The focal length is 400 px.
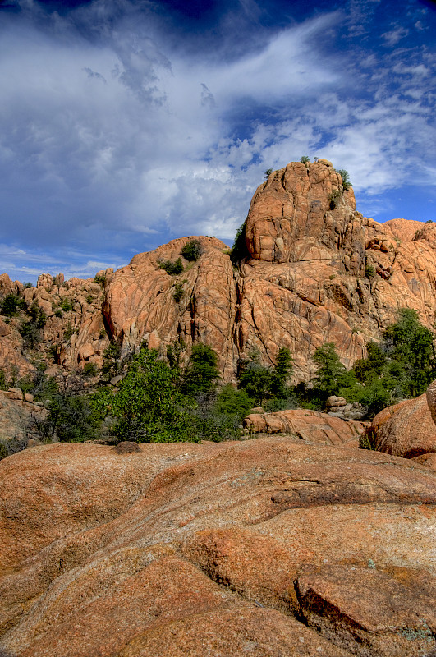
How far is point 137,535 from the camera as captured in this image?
5469mm

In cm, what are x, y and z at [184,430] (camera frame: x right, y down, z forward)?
(-112, 341, 1327)

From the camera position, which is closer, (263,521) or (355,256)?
(263,521)

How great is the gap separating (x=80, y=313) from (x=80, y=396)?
2664 centimetres

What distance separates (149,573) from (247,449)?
11.8 feet

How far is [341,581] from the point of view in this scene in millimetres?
3637

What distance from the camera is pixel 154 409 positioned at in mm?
13766

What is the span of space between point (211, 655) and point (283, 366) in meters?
33.0

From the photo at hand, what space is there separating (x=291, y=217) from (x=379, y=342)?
1619 cm

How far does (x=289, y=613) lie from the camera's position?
3.55m

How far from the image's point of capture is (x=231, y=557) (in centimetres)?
424

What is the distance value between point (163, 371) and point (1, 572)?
8520mm

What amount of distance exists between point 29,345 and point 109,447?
4526 cm

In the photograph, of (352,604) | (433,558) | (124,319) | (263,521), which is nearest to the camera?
(352,604)

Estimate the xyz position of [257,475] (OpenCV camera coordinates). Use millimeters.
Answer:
(627, 2345, 6340)

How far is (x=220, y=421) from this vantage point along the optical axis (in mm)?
22328

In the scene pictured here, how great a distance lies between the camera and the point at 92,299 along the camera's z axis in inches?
2146

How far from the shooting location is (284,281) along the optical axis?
40250 millimetres

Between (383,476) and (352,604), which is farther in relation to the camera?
(383,476)

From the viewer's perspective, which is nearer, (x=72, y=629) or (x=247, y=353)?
(x=72, y=629)

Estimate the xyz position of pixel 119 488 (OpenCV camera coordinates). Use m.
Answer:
(-1.80, 2.92, 7.29)

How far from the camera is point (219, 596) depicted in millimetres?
3869

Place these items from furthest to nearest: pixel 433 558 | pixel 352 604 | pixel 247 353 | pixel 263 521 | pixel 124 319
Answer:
pixel 124 319 > pixel 247 353 > pixel 263 521 > pixel 433 558 > pixel 352 604
